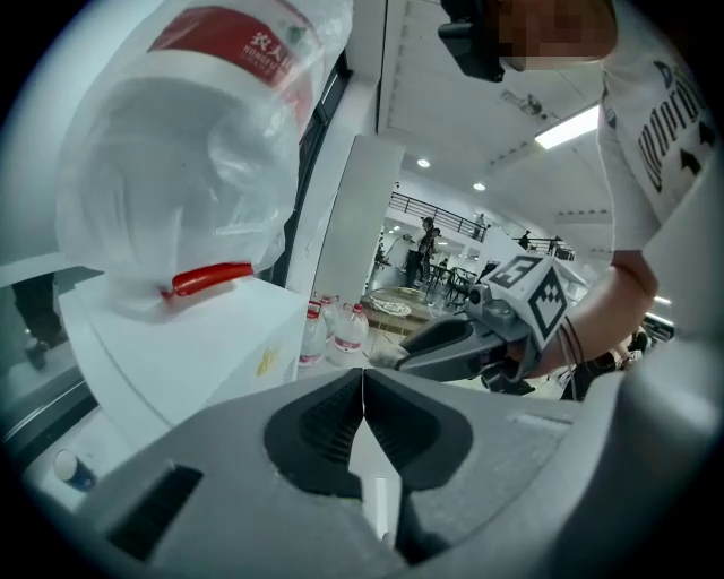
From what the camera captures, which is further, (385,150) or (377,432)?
(385,150)

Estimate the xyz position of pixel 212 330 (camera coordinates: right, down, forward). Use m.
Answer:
(-0.137, 0.040, 0.124)

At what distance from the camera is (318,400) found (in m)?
0.067

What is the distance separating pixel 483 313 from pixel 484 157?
10.868ft

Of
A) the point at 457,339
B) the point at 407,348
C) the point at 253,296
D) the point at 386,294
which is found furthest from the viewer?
the point at 386,294

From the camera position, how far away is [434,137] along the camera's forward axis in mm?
1996

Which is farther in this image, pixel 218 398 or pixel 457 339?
pixel 457 339

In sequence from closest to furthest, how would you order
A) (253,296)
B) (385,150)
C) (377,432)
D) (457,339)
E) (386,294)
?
(377,432) → (457,339) → (253,296) → (385,150) → (386,294)

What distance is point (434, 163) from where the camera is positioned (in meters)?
2.482

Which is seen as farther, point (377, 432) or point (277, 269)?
point (277, 269)

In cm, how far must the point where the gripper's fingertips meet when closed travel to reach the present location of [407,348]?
7.7

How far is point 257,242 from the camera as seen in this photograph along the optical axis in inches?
7.43

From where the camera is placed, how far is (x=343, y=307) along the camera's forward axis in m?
1.382

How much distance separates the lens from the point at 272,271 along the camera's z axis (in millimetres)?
1401

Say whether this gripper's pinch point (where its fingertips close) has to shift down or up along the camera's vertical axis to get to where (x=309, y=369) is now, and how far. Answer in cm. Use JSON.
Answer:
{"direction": "down", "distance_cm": 48.1}

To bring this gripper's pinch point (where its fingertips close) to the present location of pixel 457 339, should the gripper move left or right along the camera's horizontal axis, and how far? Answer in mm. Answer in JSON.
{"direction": "right", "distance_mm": 85}

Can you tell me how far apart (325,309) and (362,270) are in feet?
1.445

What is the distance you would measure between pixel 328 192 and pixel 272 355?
1.365 m

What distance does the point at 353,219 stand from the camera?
131.5cm

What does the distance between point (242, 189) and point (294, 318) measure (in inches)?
7.20

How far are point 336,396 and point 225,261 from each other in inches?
6.84

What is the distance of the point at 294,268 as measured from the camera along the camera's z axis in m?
1.392

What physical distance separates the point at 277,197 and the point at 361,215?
4.020 ft

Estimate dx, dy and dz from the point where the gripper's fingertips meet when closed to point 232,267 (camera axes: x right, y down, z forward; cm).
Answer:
(-15.2, -7.6, 5.3)

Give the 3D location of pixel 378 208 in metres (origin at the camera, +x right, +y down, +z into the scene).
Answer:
(0.132, -0.634, 1.294)

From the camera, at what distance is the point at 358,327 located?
1.305 metres

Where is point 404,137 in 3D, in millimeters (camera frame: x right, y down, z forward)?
(689, -2441, 2196)
